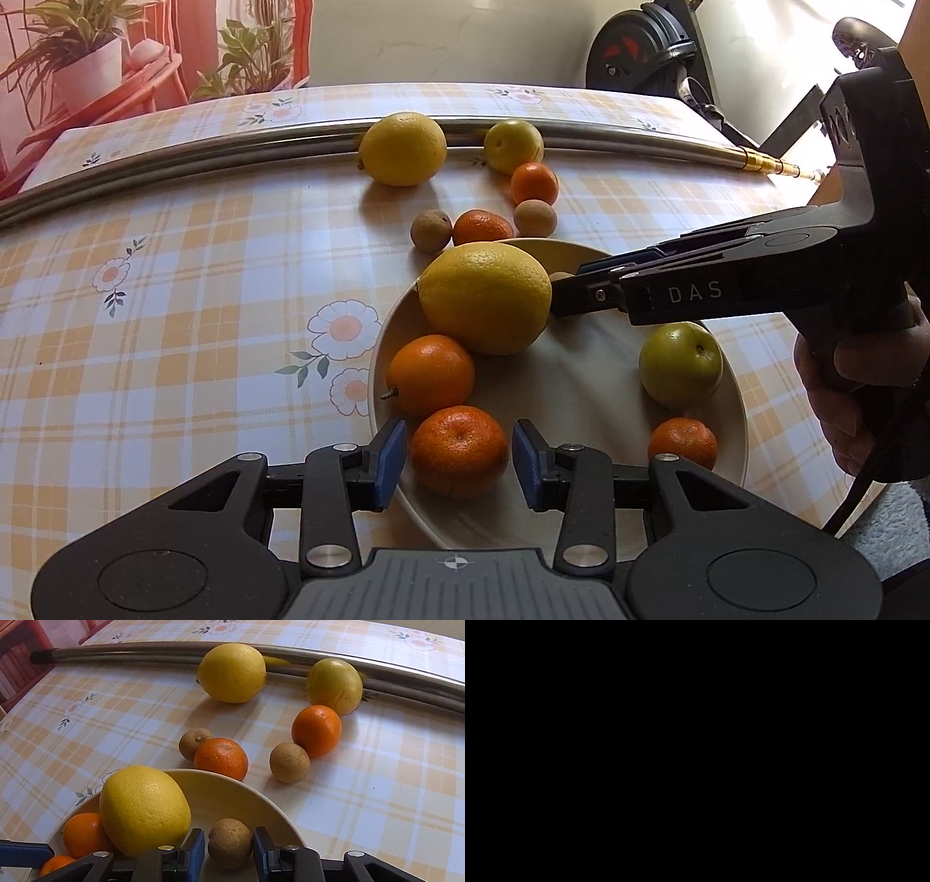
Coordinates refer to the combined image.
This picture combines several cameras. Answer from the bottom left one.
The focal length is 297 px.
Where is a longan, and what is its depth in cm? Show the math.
Location: (231, 843)
Opposite edges: (228, 870), (232, 818)
Span in pixels = √((232 - 228)² + (870 - 818)²) = 52 px
Actual span ≈ 2.5 cm
Distance from the camera = focal length × actual span / span in pixels = 297 × 2.5 / 52 = 14.3 cm
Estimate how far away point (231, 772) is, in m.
0.194
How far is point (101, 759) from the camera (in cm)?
26.8
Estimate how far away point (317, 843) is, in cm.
17.2
